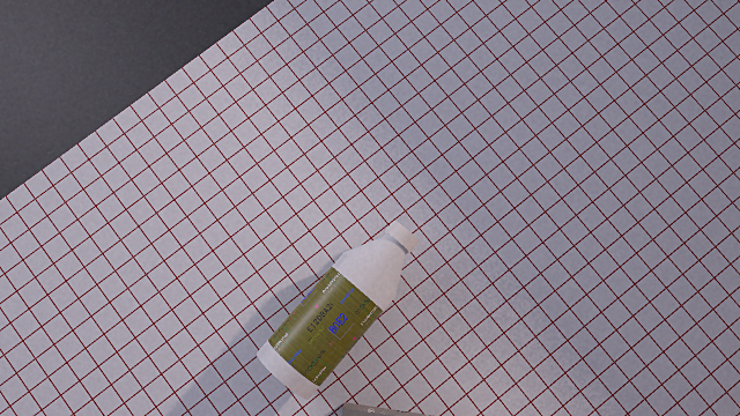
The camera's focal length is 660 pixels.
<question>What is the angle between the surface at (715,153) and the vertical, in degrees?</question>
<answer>90 degrees.</answer>
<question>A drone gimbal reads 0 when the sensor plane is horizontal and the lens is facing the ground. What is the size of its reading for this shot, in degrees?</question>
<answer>9 degrees.</answer>
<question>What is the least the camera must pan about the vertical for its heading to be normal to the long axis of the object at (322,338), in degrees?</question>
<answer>49 degrees.</answer>
